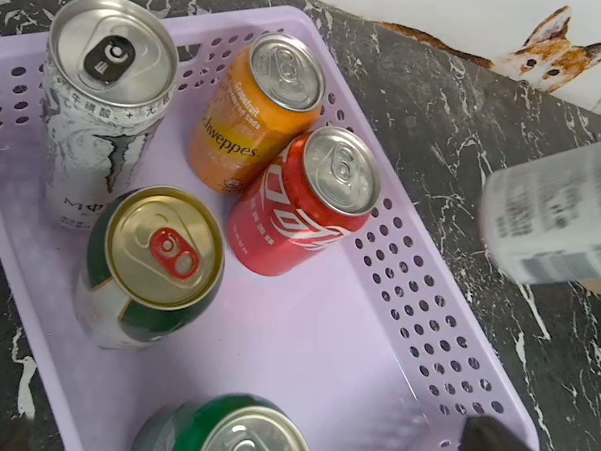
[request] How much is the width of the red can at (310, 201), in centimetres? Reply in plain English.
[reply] Approximately 6.1 cm.
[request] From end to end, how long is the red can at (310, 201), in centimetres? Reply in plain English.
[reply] About 11.8 cm, I think.
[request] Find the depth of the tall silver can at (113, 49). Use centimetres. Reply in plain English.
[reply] Depth: 19.1 cm.
